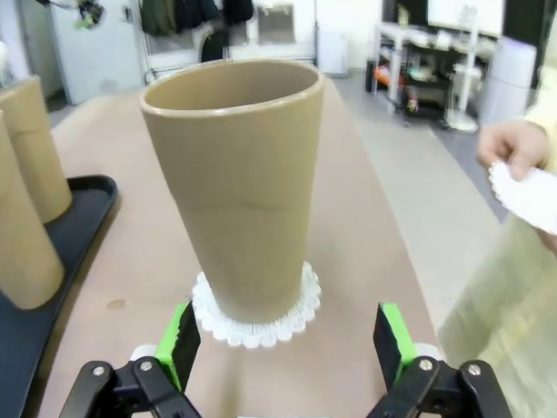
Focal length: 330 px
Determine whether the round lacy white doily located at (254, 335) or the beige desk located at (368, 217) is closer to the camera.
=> round lacy white doily
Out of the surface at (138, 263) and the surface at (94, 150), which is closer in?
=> surface at (138, 263)
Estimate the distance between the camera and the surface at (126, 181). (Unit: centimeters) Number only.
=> 37.9
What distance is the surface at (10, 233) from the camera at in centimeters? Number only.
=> 18.6
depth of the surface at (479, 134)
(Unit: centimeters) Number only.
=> 234.8
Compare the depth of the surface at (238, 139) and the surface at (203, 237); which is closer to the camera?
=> surface at (238, 139)
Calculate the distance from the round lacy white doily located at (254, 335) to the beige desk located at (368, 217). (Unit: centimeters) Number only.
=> 15.7
